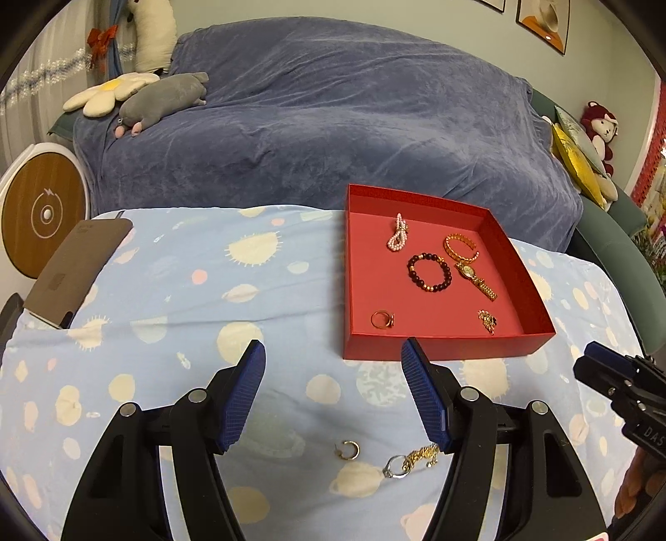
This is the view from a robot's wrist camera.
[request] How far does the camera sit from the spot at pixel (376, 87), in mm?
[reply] 857 millimeters
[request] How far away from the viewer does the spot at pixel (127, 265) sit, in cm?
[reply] 26.2 centimeters
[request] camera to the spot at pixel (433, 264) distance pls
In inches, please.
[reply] 12.9 inches
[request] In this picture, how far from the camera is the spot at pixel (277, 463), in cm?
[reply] 15.8 centimeters
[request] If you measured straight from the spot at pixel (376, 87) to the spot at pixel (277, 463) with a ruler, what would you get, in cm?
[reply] 120.1 centimeters
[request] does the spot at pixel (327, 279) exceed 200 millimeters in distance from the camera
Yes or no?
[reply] yes
